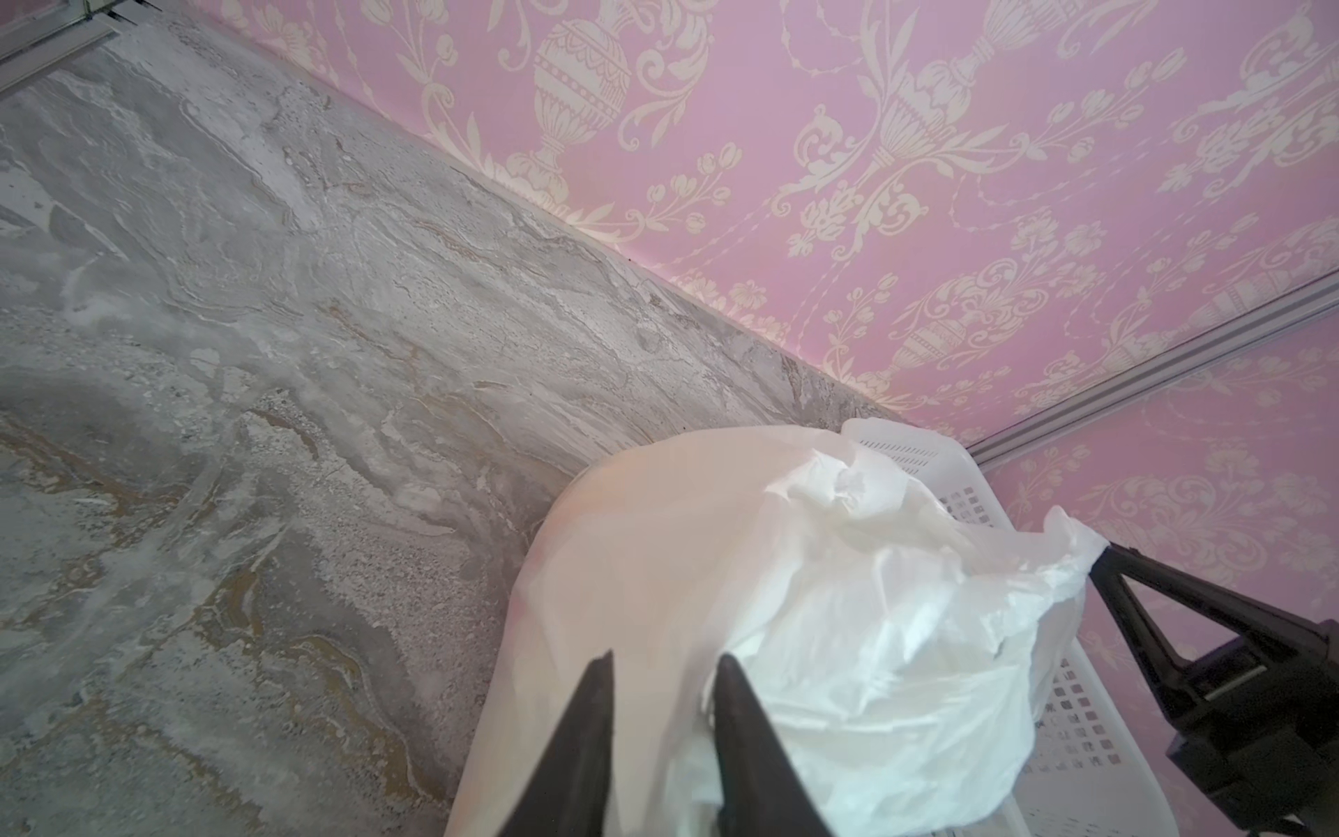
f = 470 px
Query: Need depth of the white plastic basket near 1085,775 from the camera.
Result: About 16.5 inches.
